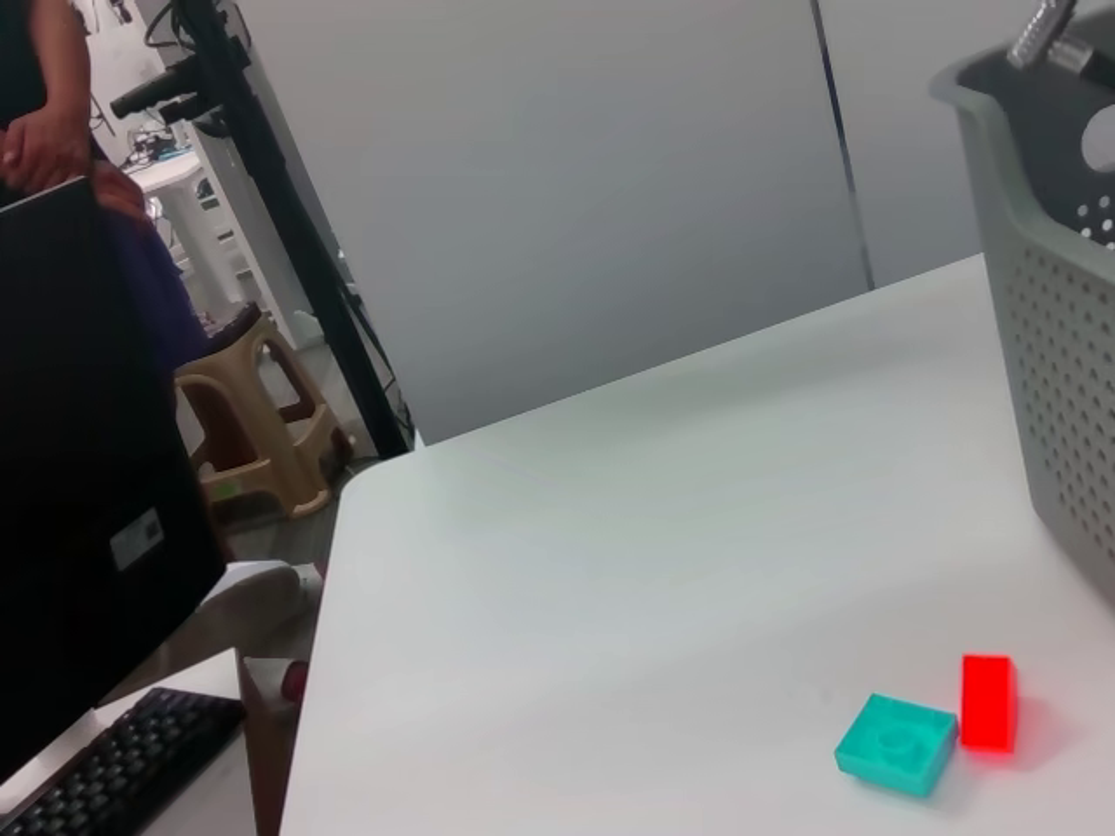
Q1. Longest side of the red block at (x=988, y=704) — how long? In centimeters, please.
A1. It comes to about 3.1 cm.

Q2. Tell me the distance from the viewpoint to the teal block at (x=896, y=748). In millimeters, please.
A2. I'd estimate 360 mm.

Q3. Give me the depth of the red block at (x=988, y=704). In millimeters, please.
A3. Depth: 359 mm.

